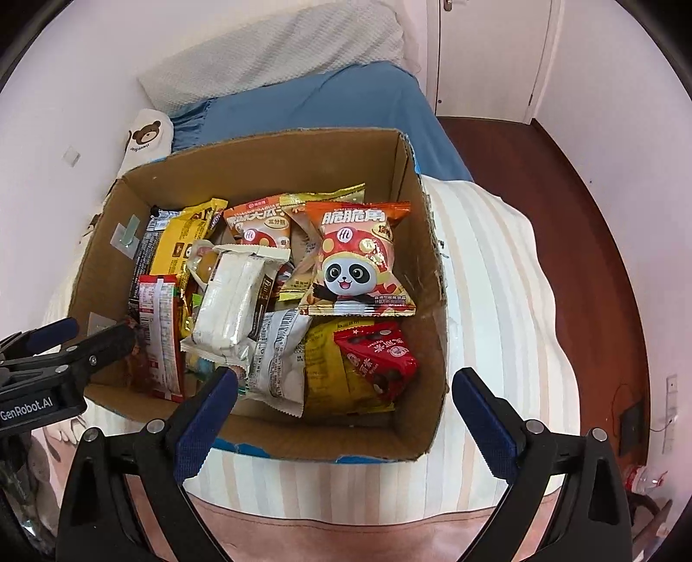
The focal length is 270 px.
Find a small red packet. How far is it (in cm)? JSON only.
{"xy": [381, 354], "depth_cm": 17.5}
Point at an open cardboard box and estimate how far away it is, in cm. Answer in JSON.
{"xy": [414, 259], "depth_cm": 19.3}
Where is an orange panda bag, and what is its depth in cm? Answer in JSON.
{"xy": [358, 259], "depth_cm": 17.9}
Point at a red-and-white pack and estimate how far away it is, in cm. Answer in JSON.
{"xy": [159, 333], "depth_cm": 22.2}
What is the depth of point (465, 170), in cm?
71.3
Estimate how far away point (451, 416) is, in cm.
21.3
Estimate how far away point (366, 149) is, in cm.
21.8
